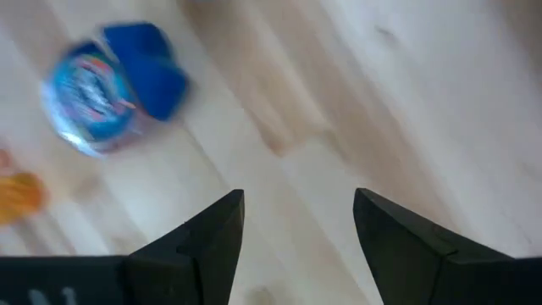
The blue bottle at (114, 72) has a depth from the camera of 16.8cm.
From the point at (135, 189) to the blue bottle at (114, 72) it is 10.2cm.
The point at (43, 69) appears at a camera distance of 22.6cm.
